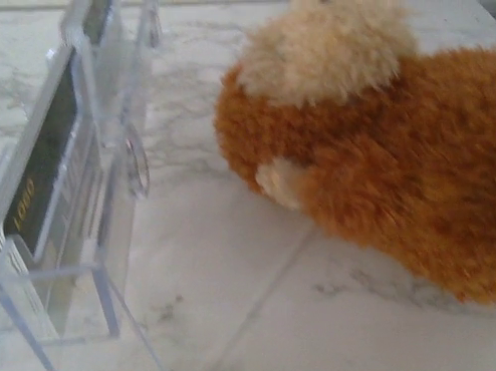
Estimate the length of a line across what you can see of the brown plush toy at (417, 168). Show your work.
Physical span ≈ 9.0 cm
Edge pixels: (384, 251), (467, 48)
Span in pixels = √((467 − 384)² + (251 − 48)²) = 219 px
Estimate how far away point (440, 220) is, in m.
0.139
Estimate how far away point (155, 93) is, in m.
0.297
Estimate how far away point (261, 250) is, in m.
0.203
